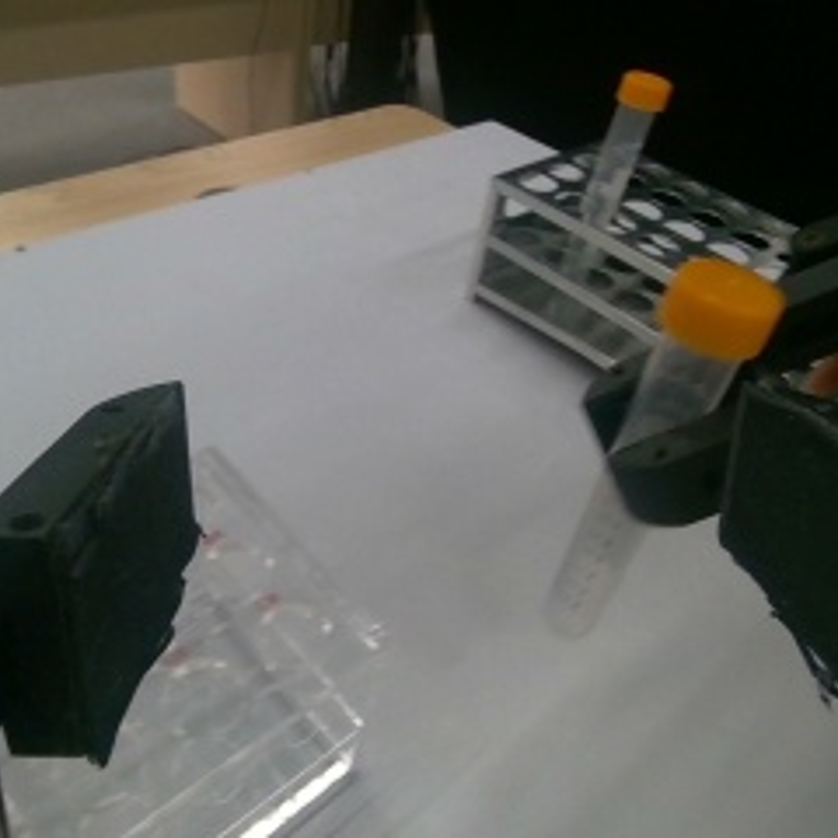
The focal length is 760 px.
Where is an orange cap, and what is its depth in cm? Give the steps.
Location: (721, 305)
Opposite edges: (673, 286), (770, 334)
Size in pixels = sqrt((770 - 673)**2 + (334 - 286)**2) = 108 px
Real size ~ 2.0 cm
Depth = focal length * real size / size in pixels = 760 * 2.0 / 108 = 14.1 cm
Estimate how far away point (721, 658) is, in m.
0.27
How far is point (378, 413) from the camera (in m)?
0.34
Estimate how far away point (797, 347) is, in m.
0.18
